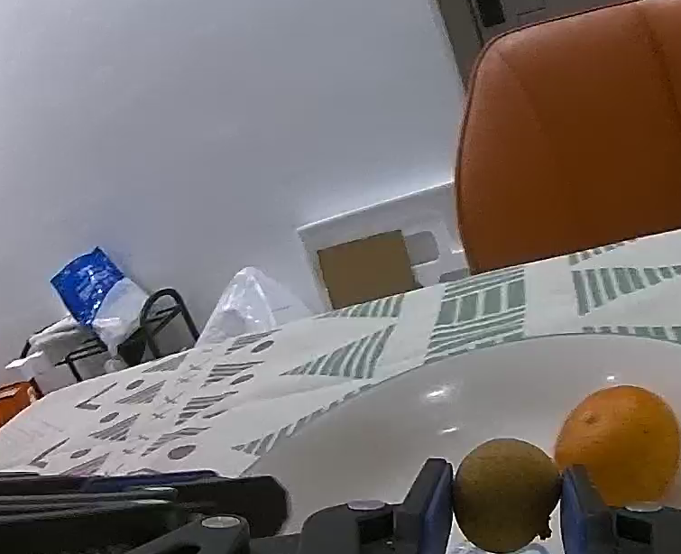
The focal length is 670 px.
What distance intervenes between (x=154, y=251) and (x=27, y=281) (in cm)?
60.8

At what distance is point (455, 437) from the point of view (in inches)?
10.09

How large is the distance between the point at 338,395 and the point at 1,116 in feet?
6.95

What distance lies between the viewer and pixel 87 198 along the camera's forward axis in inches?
79.80

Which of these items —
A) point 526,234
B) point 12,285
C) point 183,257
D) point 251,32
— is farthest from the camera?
point 12,285

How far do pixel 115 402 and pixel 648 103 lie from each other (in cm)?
56.4

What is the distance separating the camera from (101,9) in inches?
70.11

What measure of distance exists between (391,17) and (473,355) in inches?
57.26

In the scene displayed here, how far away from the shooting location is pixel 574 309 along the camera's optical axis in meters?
0.35

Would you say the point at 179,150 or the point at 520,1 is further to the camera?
the point at 179,150

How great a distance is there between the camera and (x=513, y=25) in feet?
4.84

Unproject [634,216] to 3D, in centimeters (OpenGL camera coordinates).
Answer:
(28.2, 6.1, -60.7)

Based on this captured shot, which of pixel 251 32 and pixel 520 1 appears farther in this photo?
pixel 251 32

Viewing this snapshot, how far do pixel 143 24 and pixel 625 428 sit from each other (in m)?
1.87

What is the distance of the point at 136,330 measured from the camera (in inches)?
77.27

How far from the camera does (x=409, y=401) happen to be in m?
0.27

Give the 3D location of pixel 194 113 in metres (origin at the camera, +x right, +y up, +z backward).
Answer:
(-0.420, 0.448, -1.813)

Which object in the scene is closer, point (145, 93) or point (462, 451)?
point (462, 451)

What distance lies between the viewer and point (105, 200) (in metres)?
2.01

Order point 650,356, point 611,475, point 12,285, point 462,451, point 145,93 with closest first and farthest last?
point 611,475 < point 650,356 < point 462,451 < point 145,93 < point 12,285

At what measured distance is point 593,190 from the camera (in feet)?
1.99

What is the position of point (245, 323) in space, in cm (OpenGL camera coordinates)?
(-24.6, -11.5, -172.4)

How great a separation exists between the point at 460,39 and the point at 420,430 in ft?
4.71
